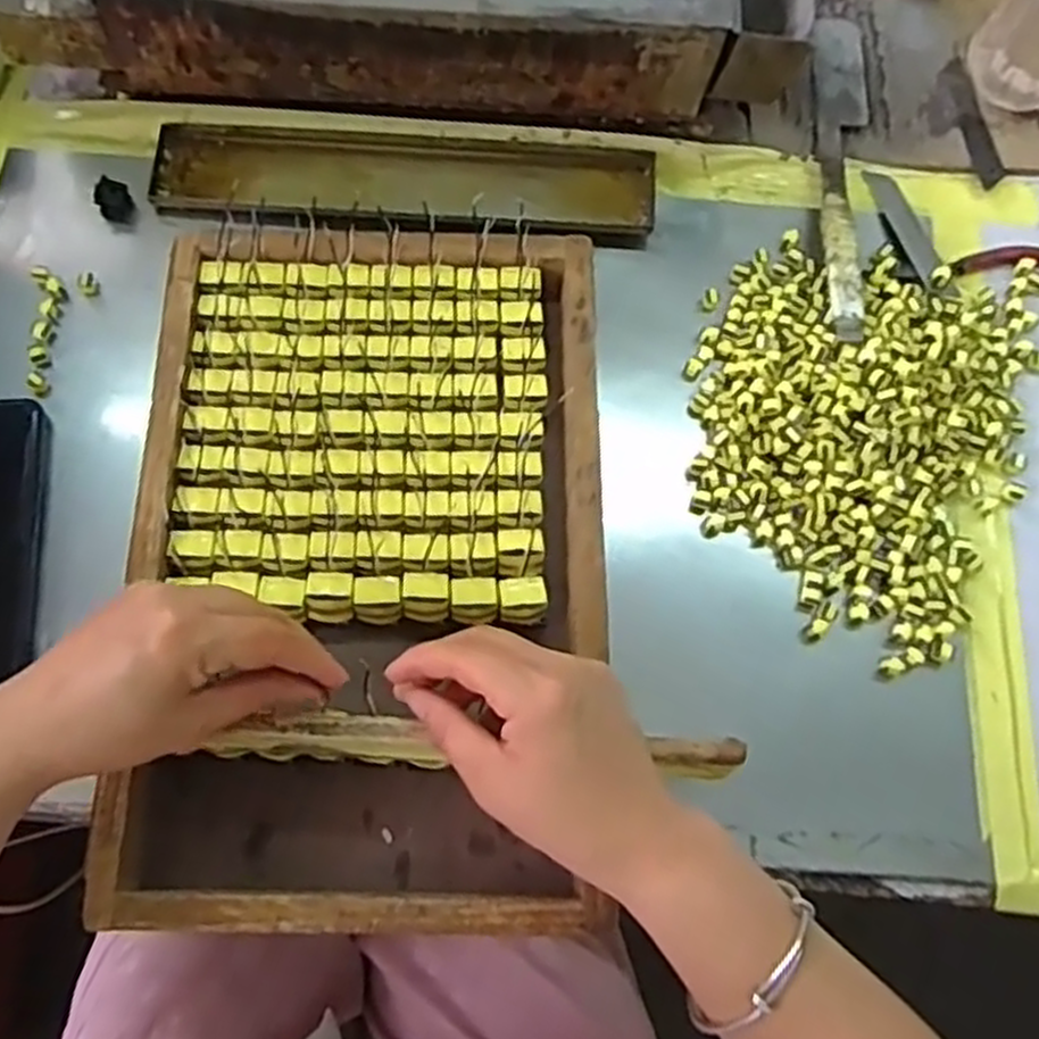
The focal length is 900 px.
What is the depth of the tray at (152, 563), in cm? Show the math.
Opposite edges: (362, 230), (362, 932)
True size ≈ 34.9 cm
Size in pixels = 932 - 230 = 702 px
Depth = focal length · true size / size in pixels = 900 · 34.9 / 702 = 44.7 cm
